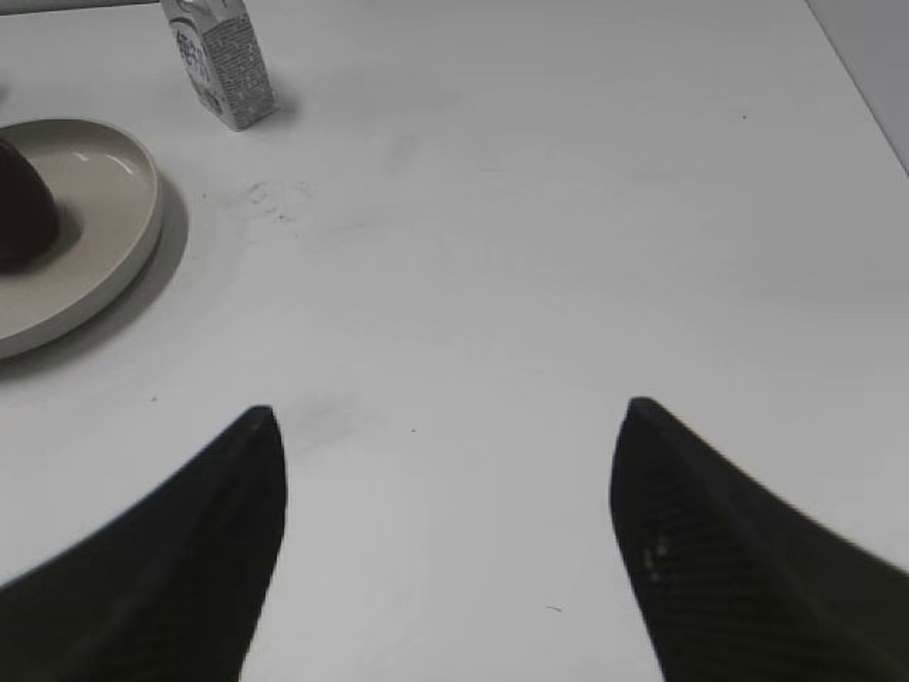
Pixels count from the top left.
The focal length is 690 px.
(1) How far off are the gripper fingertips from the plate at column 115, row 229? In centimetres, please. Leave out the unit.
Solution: 45.0
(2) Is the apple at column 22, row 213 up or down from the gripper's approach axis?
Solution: down
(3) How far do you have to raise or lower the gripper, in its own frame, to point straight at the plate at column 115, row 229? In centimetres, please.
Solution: down 7.6
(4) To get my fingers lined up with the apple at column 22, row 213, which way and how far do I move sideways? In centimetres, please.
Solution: left 26.9
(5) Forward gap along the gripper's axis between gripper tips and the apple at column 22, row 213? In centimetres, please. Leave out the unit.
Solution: 34.6
